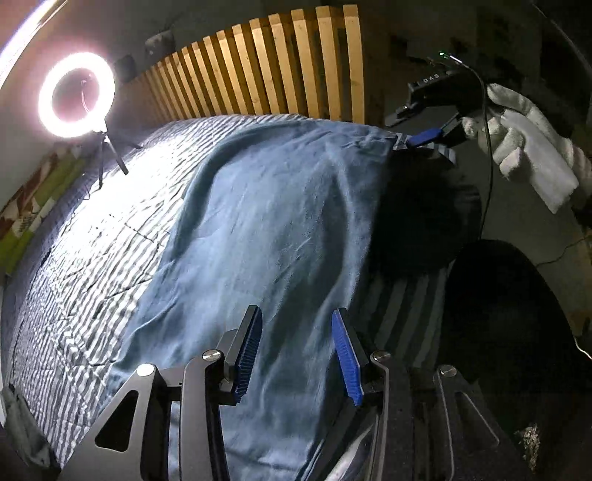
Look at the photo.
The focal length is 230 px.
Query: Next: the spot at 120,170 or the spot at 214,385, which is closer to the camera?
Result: the spot at 214,385
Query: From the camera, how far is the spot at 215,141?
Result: 18.3 inches
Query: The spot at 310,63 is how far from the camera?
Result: 14.4 inches
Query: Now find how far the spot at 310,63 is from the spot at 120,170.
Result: 24.4 inches
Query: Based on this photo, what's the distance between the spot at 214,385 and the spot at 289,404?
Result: 4.5 inches
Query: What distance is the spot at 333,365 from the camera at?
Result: 5.9 inches
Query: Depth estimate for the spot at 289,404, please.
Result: 5.8 inches
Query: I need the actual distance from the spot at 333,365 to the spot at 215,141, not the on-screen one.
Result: 19.8 inches
